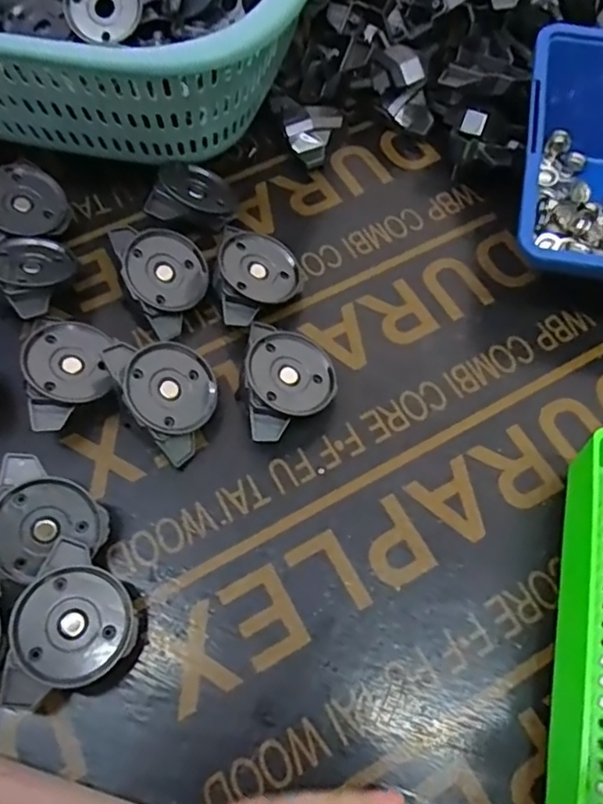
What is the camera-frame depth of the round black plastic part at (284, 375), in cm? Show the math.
Edges: (264, 324), (264, 443)
Physical span across the line of sight: about 5.5 cm
Span in the image = 443 - 324 = 119 px
Focal length: about 610 px
Depth = focal length * physical span / span in the image = 610 * 5.5 / 119 = 28.2 cm
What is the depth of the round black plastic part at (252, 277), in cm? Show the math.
Edges: (246, 230), (246, 327)
Physical span across the line of sight: about 4.9 cm
Span in the image = 327 - 230 = 97 px
Depth = focal length * physical span / span in the image = 610 * 4.9 / 97 = 30.8 cm
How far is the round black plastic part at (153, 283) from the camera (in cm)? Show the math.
Edges: (120, 228), (179, 335)
Physical span across the line of sight: about 6.2 cm
Span in the image = sqrt((179 - 120)^2 + (335 - 228)^2) = 122 px
Depth = focal length * physical span / span in the image = 610 * 6.2 / 122 = 31.0 cm
